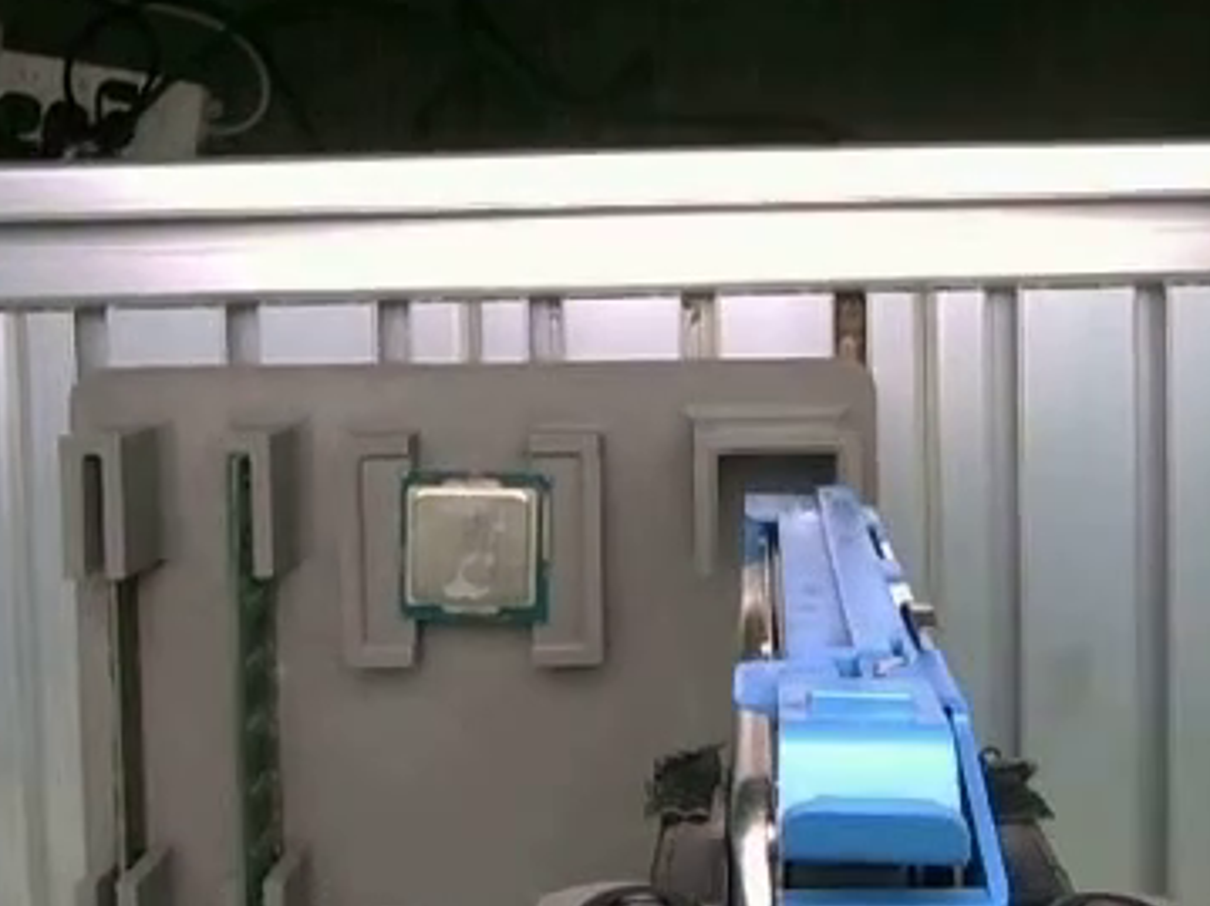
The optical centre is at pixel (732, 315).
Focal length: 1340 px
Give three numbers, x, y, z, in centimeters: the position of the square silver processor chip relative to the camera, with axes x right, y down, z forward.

-6.3, 5.2, 32.8

